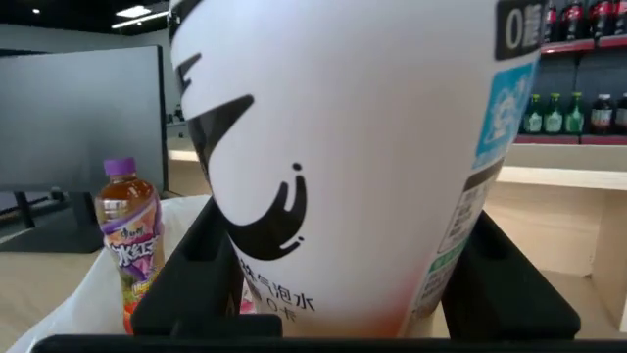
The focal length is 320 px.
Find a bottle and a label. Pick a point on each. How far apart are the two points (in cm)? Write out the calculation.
Bottle: pixel (127, 200), depth ≈ 35.7 cm
Label: pixel (512, 81), depth ≈ 5.1 cm
Difference in the image plane ≈ 24.3 cm
Depth difference = 35.7 − 5.1 = 30.6 cm
Straight-line distance = √(difference in the image plane² + depth difference²) = √(24.3² + 30.6²) = 39.1 cm
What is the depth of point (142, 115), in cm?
65.2
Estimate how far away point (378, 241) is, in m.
0.061
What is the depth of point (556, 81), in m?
1.537
